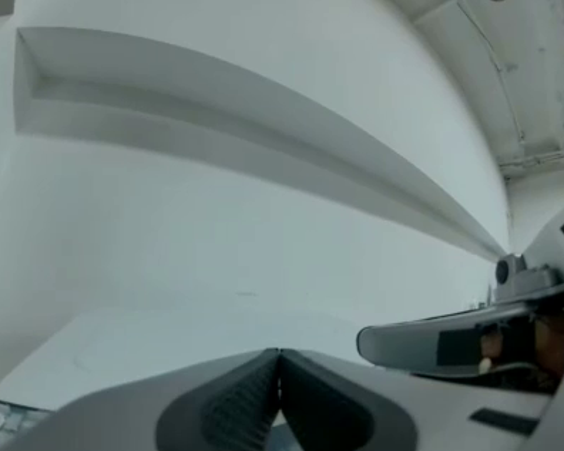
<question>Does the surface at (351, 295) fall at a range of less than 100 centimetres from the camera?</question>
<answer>Yes</answer>
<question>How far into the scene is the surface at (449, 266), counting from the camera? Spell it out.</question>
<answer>One hundred nine centimetres</answer>
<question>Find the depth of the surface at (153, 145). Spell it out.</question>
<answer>Forty centimetres</answer>
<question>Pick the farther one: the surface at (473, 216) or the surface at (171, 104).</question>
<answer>The surface at (473, 216)</answer>
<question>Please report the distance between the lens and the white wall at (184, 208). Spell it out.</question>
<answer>Forty-two centimetres</answer>
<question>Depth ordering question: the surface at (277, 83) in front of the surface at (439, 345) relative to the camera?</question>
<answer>No</answer>
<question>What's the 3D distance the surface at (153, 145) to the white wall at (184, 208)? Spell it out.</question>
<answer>Fifteen centimetres</answer>
